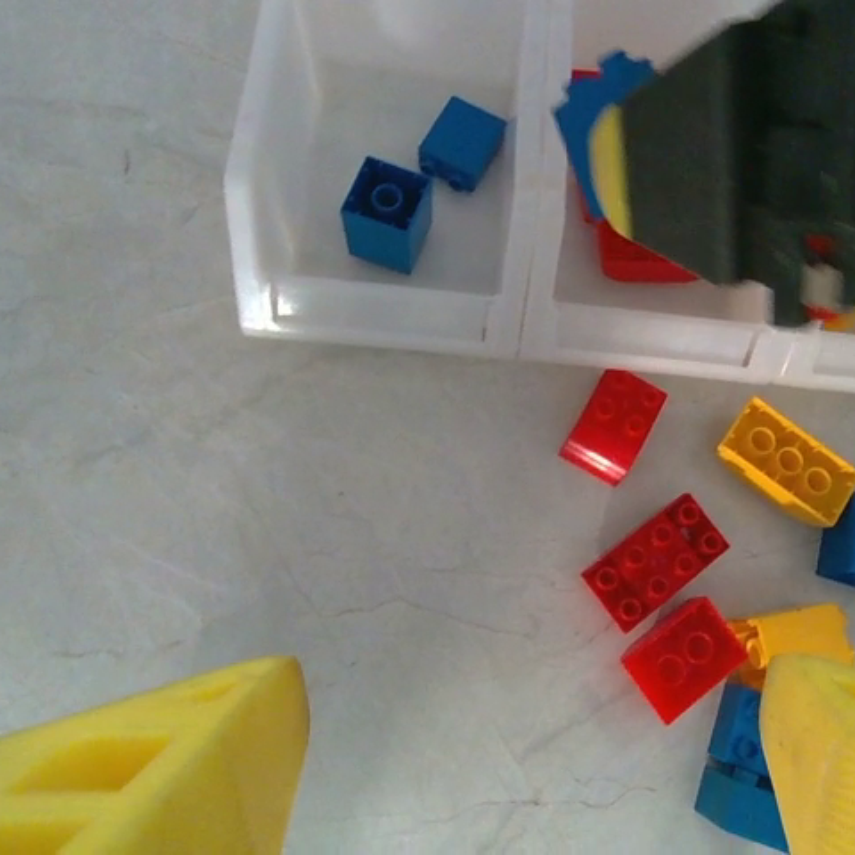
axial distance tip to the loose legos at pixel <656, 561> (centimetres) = 18
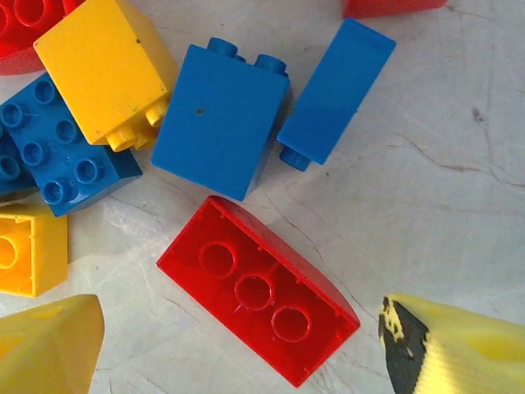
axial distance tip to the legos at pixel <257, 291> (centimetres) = 2
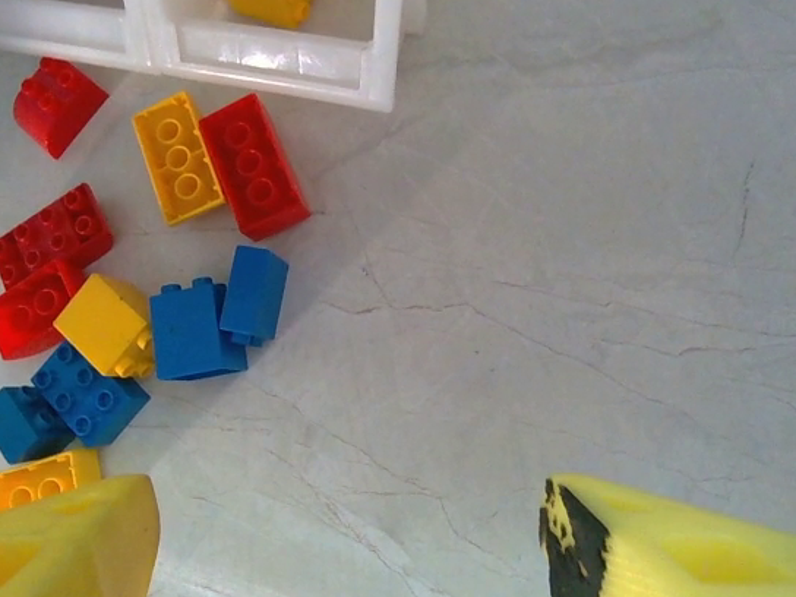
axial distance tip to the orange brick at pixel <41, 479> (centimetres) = 13
